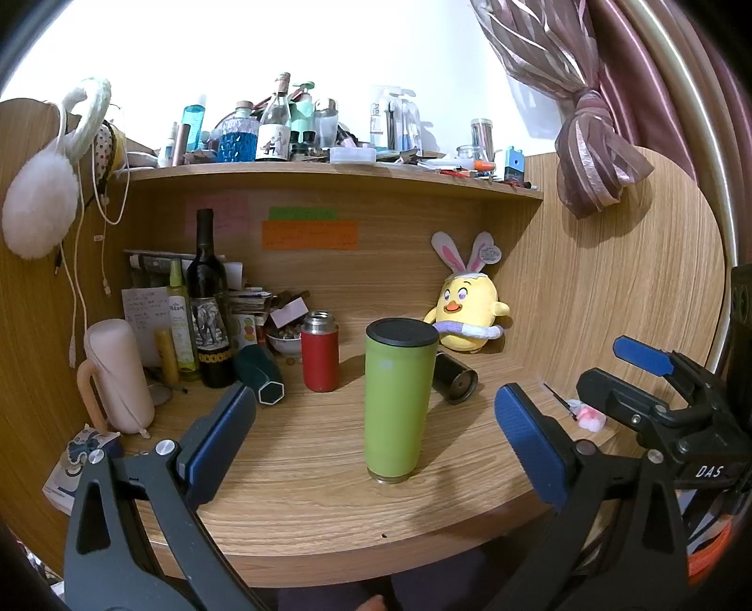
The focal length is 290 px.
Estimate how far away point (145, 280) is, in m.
0.41
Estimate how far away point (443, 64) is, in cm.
56.2
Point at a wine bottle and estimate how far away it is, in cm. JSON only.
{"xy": [207, 278], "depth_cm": 39.4}
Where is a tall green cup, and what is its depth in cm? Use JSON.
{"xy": [400, 347], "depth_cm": 23.0}
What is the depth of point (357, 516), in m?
0.23
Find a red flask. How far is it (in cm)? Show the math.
Pixel: (319, 333)
Endpoints: (301, 351), (338, 351)
Size in pixels = 338 - 301 = 37 px
True size ≈ 5.9 cm
Distance = focal length * true size / size in pixels = 290 * 5.9 / 37 = 46.2 cm
